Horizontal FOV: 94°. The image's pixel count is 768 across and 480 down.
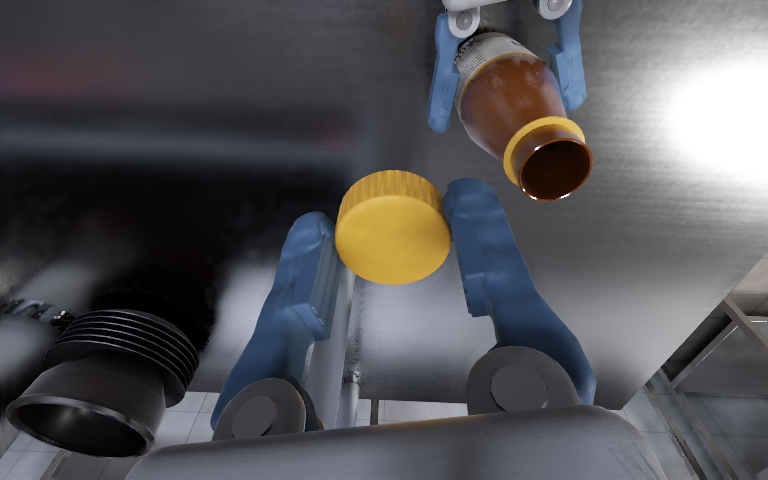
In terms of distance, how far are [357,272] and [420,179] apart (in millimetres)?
38

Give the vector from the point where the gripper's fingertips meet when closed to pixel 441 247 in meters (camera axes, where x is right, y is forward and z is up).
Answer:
(0.016, -0.007, -0.008)

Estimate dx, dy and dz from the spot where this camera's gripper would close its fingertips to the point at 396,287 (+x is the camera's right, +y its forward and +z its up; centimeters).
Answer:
(1.3, 33.1, -6.5)

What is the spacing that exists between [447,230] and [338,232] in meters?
0.03

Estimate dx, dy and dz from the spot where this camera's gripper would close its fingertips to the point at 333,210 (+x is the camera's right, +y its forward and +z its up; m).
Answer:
(-0.057, 0.259, 0.026)

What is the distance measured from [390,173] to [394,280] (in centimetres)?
3.7

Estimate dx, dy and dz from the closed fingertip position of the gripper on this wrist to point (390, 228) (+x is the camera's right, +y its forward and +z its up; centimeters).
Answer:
(-0.1, -1.2, -0.2)

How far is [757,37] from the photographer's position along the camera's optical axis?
27.1cm

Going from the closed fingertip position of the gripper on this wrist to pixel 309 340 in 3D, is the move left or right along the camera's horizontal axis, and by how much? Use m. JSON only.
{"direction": "left", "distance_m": 0.023}

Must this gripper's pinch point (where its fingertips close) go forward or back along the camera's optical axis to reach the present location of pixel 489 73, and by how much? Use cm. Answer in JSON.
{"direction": "forward", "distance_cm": 8.6}

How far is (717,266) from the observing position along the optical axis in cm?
41.5

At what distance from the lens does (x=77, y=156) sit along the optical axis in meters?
0.35

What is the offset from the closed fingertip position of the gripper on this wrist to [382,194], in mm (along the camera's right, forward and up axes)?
(-3, -18, 8)

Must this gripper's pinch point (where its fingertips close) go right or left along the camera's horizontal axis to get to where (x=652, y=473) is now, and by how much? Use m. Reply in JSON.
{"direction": "right", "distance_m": 0.025}

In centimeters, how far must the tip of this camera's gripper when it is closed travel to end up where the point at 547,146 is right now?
13.9

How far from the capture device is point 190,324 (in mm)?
515

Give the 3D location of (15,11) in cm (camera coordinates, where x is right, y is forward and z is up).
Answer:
(-28.3, 27.5, 17.6)

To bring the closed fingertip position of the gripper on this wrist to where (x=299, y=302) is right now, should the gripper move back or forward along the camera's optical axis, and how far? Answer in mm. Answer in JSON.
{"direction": "back", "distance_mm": 29}

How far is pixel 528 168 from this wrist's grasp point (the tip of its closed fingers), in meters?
0.12

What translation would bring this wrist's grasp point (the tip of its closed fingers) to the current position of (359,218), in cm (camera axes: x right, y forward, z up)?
(-1.0, -1.4, 0.1)
